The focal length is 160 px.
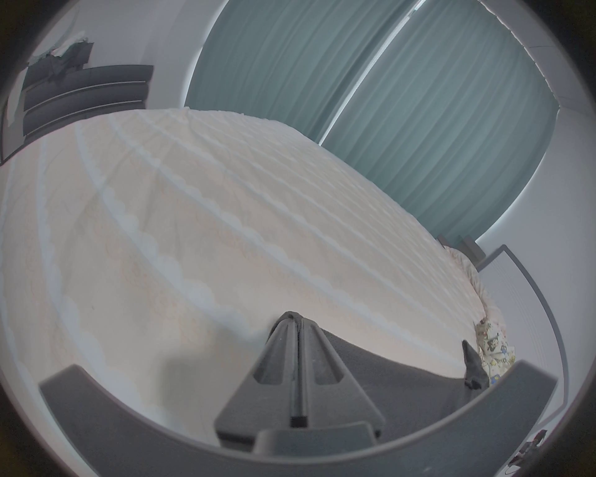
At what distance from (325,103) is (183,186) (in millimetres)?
1318

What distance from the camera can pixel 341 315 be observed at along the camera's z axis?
0.479ft

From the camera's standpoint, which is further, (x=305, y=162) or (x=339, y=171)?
(x=339, y=171)

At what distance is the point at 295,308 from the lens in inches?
5.06

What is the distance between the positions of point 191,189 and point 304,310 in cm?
17.3

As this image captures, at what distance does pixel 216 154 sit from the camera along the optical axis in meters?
0.238

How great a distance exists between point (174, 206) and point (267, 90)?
1.480 m

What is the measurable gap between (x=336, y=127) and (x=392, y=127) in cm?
42.1

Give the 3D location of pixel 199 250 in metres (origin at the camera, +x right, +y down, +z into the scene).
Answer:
(-0.080, 0.010, 0.120)

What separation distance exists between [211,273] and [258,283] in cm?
3.8

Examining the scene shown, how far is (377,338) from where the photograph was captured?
0.474ft

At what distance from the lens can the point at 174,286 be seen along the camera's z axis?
0.092 metres

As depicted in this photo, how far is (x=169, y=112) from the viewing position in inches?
10.98

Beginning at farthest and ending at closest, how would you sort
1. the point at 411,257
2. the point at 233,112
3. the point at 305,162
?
the point at 233,112 → the point at 305,162 → the point at 411,257

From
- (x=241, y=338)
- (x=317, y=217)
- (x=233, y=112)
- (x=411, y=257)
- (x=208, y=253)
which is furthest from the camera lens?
(x=233, y=112)

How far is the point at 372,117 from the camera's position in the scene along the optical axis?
0.949 meters

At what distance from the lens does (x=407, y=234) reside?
1.670ft

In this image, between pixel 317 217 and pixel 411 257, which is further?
pixel 411 257

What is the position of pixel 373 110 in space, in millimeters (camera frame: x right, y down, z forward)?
(555, -936, 921)

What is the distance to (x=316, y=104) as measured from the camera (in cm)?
101.1

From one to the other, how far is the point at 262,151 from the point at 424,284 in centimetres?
48.8

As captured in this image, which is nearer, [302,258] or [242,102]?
[302,258]

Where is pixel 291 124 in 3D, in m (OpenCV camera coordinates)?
(-0.053, -0.922, 1.149)
